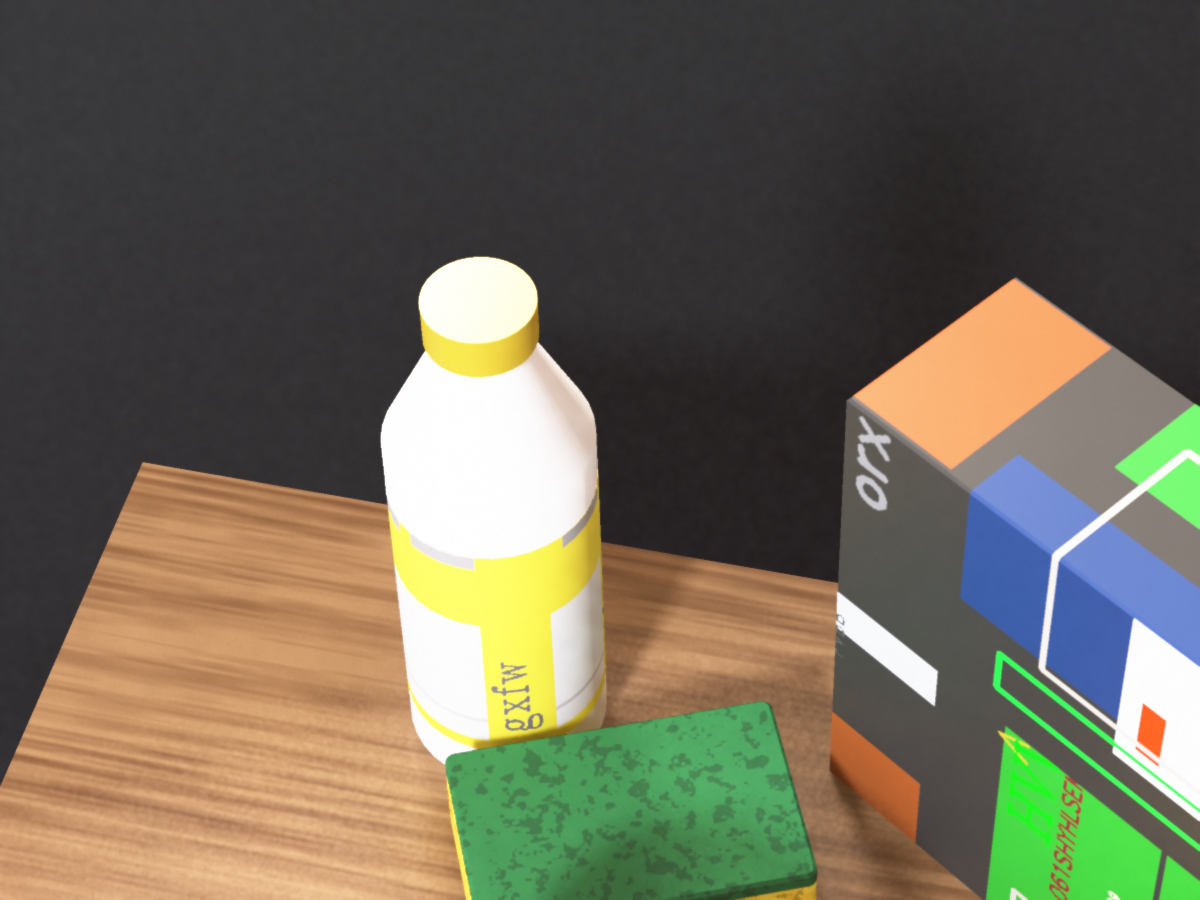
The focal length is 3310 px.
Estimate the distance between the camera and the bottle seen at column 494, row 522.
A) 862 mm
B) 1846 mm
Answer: A
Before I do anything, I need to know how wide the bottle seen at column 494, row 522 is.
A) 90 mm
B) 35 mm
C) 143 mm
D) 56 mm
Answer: D
